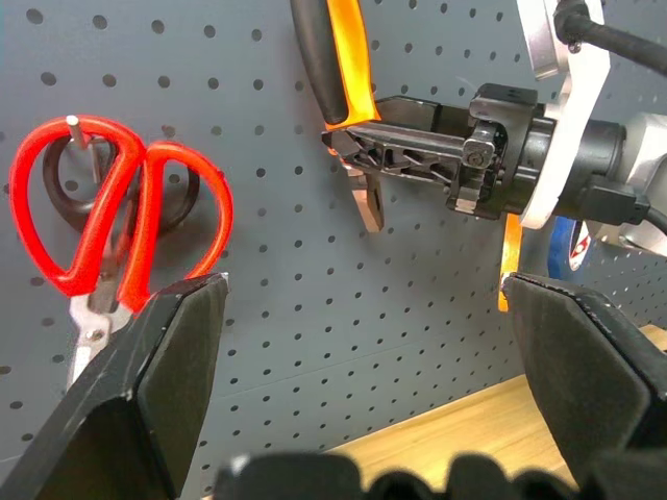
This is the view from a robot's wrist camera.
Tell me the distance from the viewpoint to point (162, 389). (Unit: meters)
Approximately 0.067 m.
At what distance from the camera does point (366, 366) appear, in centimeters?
Approximately 34.6 cm.
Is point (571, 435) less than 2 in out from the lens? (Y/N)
N.
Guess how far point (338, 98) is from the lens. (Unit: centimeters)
Approximately 20.0 cm.
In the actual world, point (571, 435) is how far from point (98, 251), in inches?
Approximately 6.9 in.
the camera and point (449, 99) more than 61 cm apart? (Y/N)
N.
